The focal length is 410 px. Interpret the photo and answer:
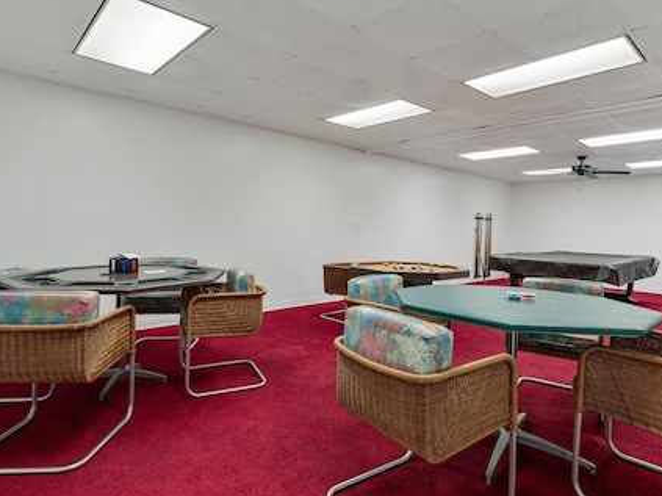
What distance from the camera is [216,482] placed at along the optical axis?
2.01m

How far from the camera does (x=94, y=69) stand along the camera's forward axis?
12.5ft

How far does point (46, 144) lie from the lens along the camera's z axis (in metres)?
4.19

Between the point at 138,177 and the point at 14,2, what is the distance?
2.25m

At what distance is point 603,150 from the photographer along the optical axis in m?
6.43

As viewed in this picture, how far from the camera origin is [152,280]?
2.76 m

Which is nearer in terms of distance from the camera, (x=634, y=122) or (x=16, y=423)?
(x=16, y=423)

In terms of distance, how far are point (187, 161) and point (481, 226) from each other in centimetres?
751

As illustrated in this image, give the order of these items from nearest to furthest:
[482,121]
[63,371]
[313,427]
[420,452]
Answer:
1. [420,452]
2. [63,371]
3. [313,427]
4. [482,121]

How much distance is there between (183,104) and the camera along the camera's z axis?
4793 millimetres

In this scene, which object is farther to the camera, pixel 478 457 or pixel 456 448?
pixel 478 457

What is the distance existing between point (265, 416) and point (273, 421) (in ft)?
0.27

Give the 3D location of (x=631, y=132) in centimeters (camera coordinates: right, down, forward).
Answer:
(407, -157, 527)

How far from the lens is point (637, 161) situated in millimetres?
7230

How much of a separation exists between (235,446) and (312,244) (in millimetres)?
4387

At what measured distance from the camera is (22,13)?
2.81m

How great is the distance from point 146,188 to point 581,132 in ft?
18.7

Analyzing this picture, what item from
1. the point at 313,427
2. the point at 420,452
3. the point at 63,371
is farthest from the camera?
the point at 313,427

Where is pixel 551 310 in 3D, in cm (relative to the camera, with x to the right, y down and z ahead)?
(111, 31, 201)

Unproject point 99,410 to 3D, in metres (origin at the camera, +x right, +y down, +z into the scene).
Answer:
(-1.49, 1.05, 2.75)

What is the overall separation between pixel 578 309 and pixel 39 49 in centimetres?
435

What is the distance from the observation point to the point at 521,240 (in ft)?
35.6

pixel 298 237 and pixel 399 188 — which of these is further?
pixel 399 188
